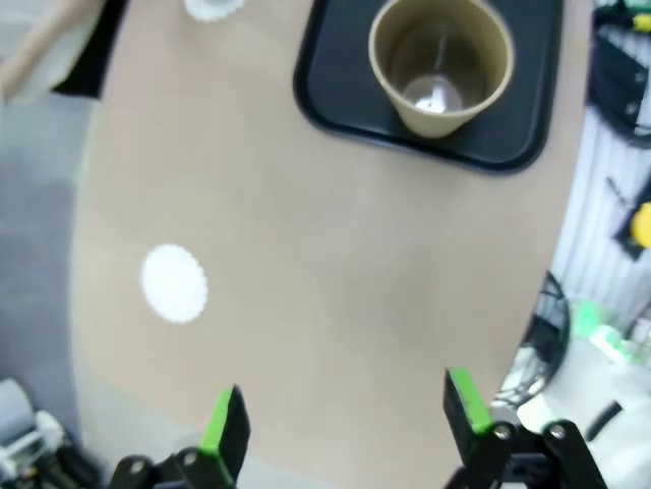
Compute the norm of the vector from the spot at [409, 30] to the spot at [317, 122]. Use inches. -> The distance is about 5.8 in.
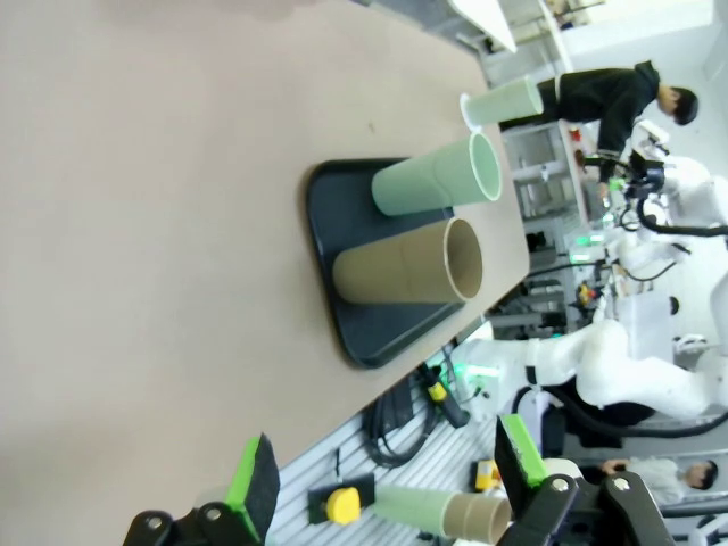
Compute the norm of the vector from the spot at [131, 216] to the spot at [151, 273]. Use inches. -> The distance is about 2.1 in.
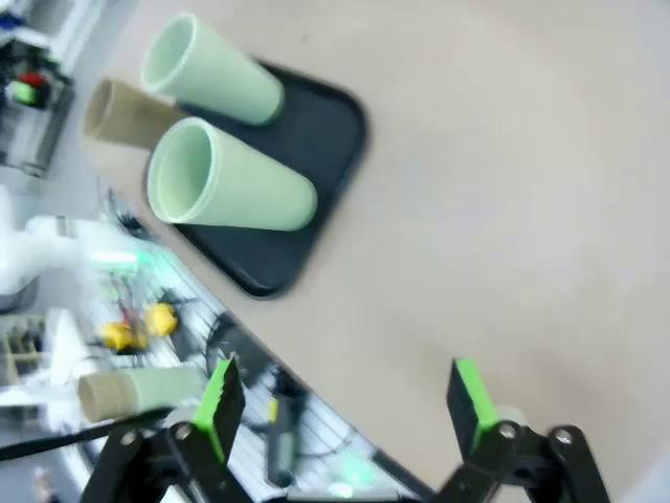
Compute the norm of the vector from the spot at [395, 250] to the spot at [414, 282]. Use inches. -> The distance is about 1.4 in.
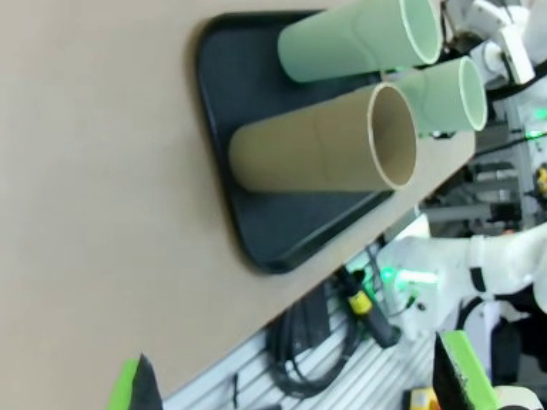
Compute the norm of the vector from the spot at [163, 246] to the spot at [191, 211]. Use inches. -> The distance is about 1.7 in.
